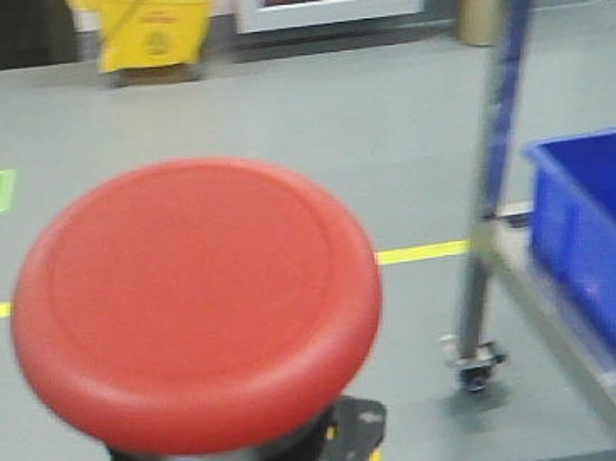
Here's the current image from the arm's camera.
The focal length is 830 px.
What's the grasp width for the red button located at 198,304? Maybe 4.3 cm.
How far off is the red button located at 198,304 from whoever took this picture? I'd estimate 9.7 cm.
